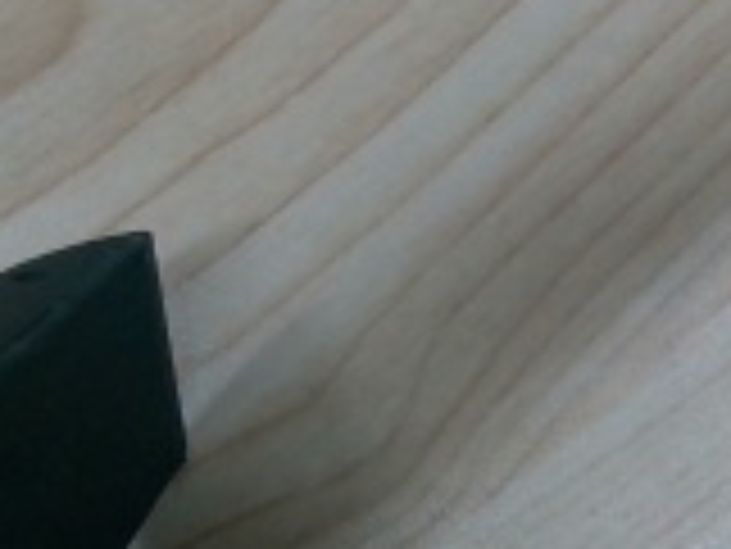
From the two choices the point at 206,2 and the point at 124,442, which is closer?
the point at 124,442

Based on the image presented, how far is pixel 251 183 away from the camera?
122 mm

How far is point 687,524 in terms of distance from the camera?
0.096m

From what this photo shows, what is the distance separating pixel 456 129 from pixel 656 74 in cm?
2.6

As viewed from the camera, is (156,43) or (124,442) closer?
(124,442)

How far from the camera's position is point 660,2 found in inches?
4.84

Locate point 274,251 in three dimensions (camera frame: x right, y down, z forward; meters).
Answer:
(-0.010, -0.003, 0.117)

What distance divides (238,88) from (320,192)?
1.9 centimetres

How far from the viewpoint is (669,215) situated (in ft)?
0.361

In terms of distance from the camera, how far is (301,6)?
0.132 meters

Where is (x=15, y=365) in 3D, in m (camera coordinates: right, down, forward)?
(-0.023, 0.006, 0.074)

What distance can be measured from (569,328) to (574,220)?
0.014m

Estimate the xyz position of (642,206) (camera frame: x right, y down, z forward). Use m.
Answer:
(0.032, -0.008, 0.111)

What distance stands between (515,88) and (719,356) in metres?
0.042

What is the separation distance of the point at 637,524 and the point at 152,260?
2.08 inches

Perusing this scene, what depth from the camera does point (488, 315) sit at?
0.358 feet

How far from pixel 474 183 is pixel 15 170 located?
0.055 metres

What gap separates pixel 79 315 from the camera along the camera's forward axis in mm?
81

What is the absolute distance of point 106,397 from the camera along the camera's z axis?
8.4 cm

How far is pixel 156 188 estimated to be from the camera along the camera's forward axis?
12.4 centimetres

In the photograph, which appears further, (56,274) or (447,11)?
(447,11)
